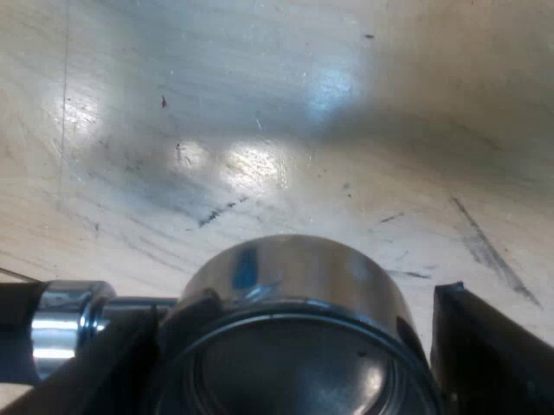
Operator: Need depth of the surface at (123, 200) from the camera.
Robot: The camera depth at the surface at (123, 200) is 28.5 centimeters.
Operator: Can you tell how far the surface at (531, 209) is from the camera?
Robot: The distance from the camera to the surface at (531, 209) comes out to 24.2 centimeters.
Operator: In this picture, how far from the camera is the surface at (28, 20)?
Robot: The camera depth at the surface at (28, 20) is 26.5 centimeters.
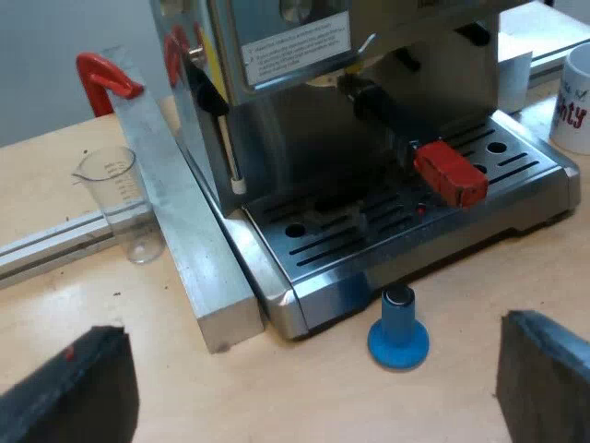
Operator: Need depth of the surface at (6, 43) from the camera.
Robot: The camera depth at the surface at (6, 43) is 88.3 centimeters.
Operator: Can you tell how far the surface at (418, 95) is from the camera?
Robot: The distance from the camera to the surface at (418, 95) comes out to 55.2 centimeters.
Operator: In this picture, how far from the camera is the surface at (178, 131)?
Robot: The camera depth at the surface at (178, 131) is 65.3 centimeters.
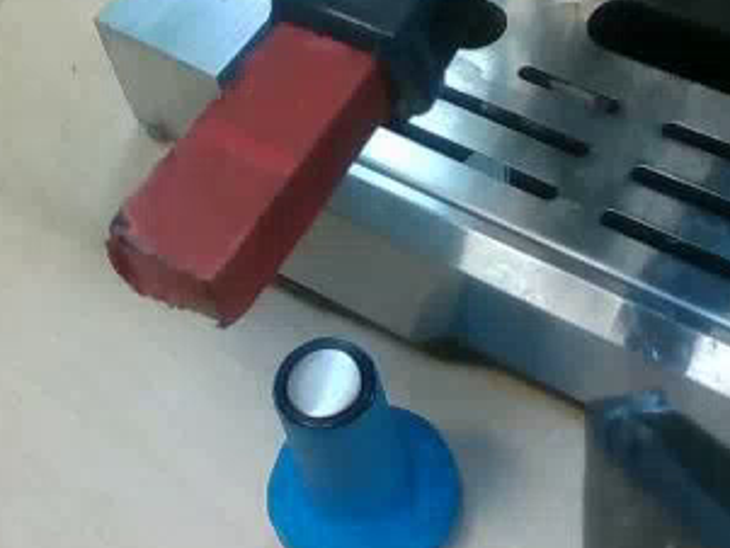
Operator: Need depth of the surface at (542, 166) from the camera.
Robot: The camera depth at the surface at (542, 166) is 38.5 centimeters.
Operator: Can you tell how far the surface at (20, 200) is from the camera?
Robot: The distance from the camera to the surface at (20, 200) comes out to 47.9 centimeters.
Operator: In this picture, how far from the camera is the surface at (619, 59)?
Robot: The camera depth at the surface at (619, 59) is 39.9 centimeters.
